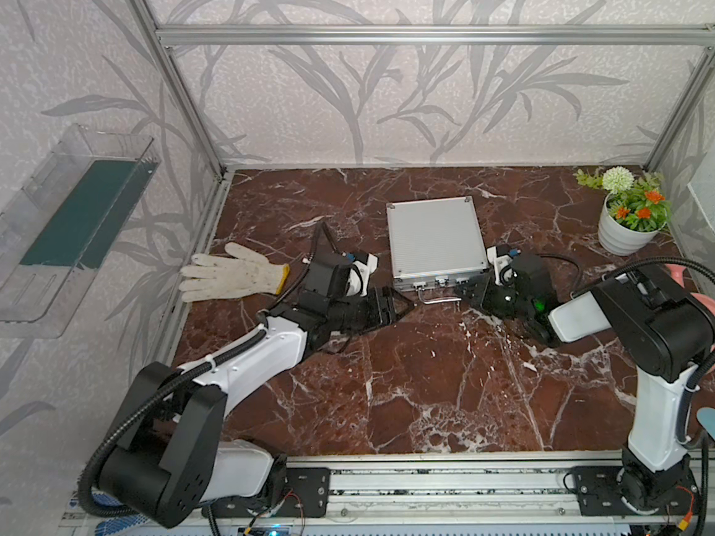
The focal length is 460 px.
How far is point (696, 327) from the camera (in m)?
0.537
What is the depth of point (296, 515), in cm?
72.4
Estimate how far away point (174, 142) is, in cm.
107.7
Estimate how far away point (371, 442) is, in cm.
80.3
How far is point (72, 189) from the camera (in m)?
0.746
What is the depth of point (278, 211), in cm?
114.6
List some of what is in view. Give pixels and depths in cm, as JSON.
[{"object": "potted artificial flower plant", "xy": [636, 210], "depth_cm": 93.8}]
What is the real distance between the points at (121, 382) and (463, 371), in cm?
66.2
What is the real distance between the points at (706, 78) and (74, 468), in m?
1.448
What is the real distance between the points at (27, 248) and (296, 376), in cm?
47.8
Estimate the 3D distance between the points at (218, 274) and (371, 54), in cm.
60.0
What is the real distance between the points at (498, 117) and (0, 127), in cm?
95.7
